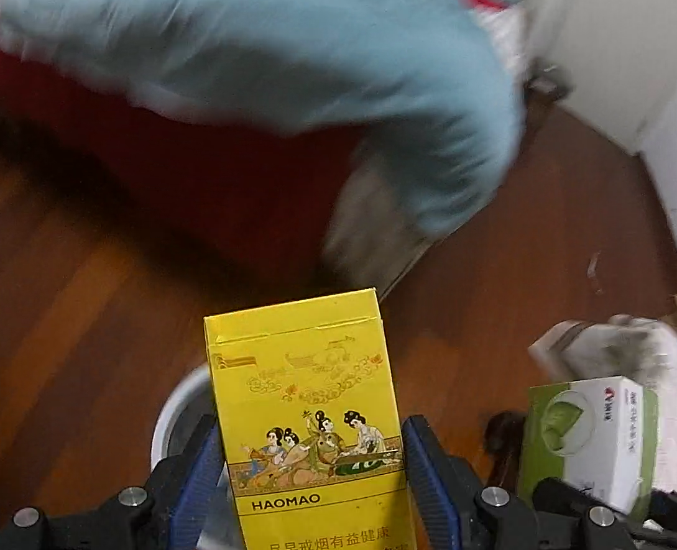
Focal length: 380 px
Prompt: what's the gap in depth from the spot at (137,526) to the spot at (406,400)
No need to be exact.
Response: 65 cm

Prompt: in the picture how much farther away the spot at (399,378) is than the spot at (301,171)
No need to be exact.
Response: 22 cm

Prompt: How much farther than the spot at (468,109) is the spot at (245,107) from the camera? No need to be exact.
Response: 7 cm

Prompt: I need the actual distance from the spot at (399,378) to the spot at (301,171), not the on-screen one. No need to be exact.
Response: 45 cm

